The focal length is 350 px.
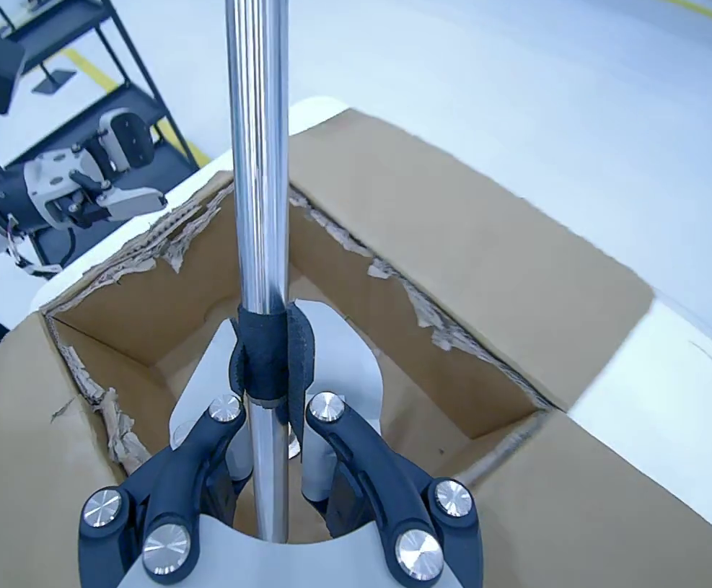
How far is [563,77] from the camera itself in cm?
155.9

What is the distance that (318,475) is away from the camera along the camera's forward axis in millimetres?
84

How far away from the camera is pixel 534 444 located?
0.190 metres

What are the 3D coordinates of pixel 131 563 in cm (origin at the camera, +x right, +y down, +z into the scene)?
(-4.2, 5.1, 5.5)

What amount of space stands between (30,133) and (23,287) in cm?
109.2

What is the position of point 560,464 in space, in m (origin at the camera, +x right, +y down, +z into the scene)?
(0.105, 0.089, 0.184)

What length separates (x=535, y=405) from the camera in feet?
0.685

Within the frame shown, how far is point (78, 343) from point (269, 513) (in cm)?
24.7

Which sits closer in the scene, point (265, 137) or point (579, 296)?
point (265, 137)

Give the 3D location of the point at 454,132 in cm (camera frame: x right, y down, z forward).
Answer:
(37.4, -63.8, 146.7)

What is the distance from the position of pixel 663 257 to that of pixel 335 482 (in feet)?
4.699

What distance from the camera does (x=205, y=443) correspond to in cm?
7.3

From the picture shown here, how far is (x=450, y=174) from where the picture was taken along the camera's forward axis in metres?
0.291

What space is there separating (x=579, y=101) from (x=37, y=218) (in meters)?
1.822

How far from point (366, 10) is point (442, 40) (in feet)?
1.761

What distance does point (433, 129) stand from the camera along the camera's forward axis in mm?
1485

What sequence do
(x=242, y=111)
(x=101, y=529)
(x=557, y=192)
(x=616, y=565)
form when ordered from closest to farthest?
(x=101, y=529) → (x=242, y=111) → (x=616, y=565) → (x=557, y=192)

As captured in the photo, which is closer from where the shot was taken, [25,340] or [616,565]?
[616,565]

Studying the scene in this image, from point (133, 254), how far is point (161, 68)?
2.339 metres

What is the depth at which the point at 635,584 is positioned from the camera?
14.7cm

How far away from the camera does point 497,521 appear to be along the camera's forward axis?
175mm

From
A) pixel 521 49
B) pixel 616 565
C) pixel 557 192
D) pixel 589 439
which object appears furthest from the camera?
pixel 521 49
